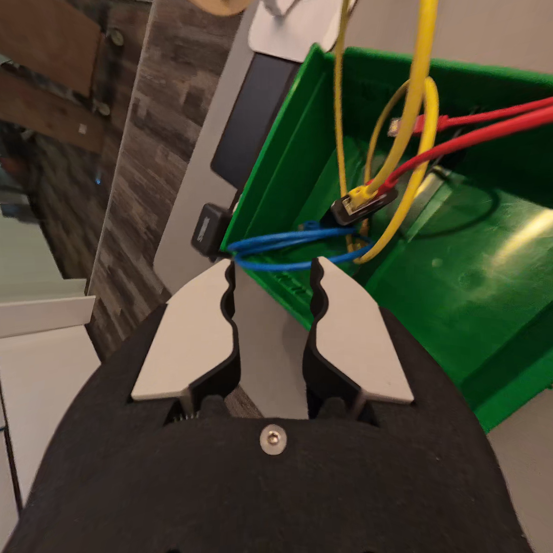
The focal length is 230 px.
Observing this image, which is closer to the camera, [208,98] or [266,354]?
[266,354]

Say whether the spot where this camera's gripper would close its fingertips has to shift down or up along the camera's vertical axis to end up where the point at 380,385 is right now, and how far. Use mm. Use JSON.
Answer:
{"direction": "down", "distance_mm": 39}

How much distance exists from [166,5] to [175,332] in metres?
2.733

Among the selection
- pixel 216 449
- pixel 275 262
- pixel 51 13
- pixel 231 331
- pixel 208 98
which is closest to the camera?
pixel 216 449

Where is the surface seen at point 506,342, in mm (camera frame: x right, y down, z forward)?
(210, 60, 212)

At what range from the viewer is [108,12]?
2.254 metres

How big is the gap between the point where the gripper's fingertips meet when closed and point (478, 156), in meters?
0.218

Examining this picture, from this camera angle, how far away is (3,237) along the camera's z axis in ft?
10.885

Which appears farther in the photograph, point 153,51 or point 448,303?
point 153,51

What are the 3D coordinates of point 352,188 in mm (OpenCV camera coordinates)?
(94, -109, 287)

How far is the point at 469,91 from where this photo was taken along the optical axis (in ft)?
0.517

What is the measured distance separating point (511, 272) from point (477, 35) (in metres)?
0.226

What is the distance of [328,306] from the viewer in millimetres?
91

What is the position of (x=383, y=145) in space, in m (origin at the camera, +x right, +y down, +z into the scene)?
(0.121, -0.148, 0.263)

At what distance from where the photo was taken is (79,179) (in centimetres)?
292.1

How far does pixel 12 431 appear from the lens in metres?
1.788

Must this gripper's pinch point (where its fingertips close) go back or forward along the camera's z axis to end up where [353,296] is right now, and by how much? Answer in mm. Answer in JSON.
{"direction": "back", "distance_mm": 46}

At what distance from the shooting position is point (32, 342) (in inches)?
93.19

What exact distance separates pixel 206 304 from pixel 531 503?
33.7cm

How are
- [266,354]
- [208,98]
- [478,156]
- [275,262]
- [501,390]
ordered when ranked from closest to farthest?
[501,390] < [478,156] < [275,262] < [266,354] < [208,98]

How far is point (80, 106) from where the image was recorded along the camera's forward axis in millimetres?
2213

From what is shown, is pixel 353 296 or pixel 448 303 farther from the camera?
pixel 448 303

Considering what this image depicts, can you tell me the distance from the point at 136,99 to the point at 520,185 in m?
2.763

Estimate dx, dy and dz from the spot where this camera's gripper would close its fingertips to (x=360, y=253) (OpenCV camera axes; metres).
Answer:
(0.069, -0.010, 0.045)

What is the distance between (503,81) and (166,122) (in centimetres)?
216.9

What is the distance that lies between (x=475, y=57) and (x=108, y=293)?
3058mm

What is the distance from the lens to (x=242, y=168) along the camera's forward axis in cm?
38.9
